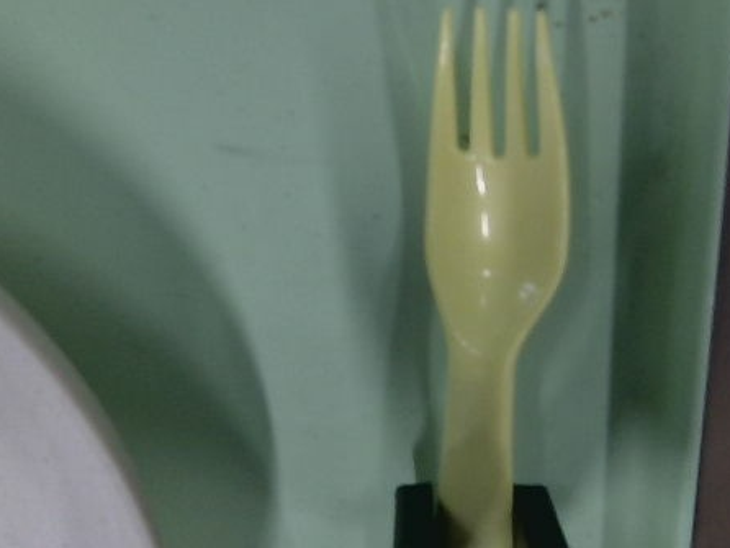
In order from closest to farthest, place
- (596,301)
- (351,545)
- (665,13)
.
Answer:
(665,13), (596,301), (351,545)

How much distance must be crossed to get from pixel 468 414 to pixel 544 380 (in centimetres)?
1.8

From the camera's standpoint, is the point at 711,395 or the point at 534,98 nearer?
the point at 534,98

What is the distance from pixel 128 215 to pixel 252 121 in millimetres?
29

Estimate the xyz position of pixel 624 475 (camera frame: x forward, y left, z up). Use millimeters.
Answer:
(157, -55, -42)

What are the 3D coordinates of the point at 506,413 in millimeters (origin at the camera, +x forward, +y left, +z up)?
(145, -27, -27)

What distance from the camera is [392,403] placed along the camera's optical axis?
0.153m

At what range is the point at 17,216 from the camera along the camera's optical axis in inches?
5.58

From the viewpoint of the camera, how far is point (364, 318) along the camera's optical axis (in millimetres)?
147

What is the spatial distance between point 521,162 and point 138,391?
8.7cm

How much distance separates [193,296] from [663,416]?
0.096m

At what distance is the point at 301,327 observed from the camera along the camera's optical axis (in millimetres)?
148

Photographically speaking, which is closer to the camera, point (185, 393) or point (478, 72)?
point (478, 72)

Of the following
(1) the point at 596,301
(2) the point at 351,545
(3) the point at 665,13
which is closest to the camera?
(3) the point at 665,13

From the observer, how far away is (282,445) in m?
0.157

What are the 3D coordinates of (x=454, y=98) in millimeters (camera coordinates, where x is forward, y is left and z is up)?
(129, -15, 30)

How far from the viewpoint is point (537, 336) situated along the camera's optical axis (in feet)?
0.483

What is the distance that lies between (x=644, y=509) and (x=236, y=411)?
8.8cm

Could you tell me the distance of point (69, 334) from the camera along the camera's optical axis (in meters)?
0.150

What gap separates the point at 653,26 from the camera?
0.410 feet

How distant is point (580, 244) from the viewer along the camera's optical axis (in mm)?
140

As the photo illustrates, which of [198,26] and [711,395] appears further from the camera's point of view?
[711,395]

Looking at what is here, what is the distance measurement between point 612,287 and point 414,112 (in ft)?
0.167
